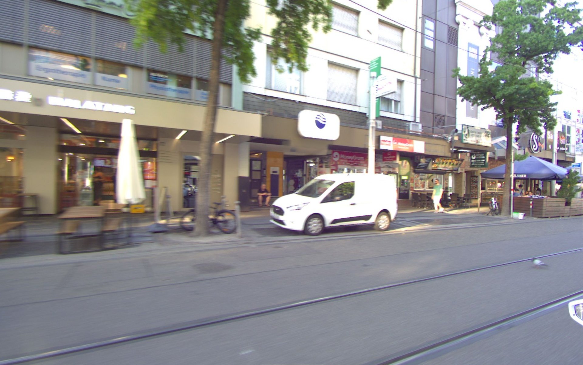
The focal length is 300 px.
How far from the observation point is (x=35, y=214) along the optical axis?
967 centimetres

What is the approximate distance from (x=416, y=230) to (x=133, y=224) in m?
8.80

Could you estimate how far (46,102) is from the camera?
7.86m

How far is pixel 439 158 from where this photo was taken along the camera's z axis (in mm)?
18965

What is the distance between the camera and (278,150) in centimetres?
1684

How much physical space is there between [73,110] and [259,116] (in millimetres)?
5515

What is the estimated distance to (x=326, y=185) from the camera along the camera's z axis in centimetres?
1083

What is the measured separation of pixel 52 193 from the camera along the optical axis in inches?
391

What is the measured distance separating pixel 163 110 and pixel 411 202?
15.1 metres

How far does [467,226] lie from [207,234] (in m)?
9.19

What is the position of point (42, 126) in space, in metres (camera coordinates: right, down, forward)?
(-8.20, -1.81, 9.75)

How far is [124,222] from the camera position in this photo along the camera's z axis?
29.9 ft

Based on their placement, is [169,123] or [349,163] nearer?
[169,123]

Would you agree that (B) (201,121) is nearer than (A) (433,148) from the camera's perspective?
Yes

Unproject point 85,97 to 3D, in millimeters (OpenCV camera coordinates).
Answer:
(-5775, -2311, 8275)

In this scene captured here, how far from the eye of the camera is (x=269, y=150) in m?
16.7

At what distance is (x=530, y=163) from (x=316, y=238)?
1679 centimetres

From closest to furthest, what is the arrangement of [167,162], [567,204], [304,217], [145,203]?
[304,217] < [167,162] < [145,203] < [567,204]

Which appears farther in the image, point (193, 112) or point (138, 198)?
point (193, 112)

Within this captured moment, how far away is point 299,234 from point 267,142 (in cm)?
672

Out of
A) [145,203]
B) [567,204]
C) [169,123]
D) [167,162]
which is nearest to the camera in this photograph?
[169,123]

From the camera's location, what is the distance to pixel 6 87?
7.48 meters

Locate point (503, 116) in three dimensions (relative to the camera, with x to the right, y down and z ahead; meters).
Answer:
(11.15, -3.46, 15.89)
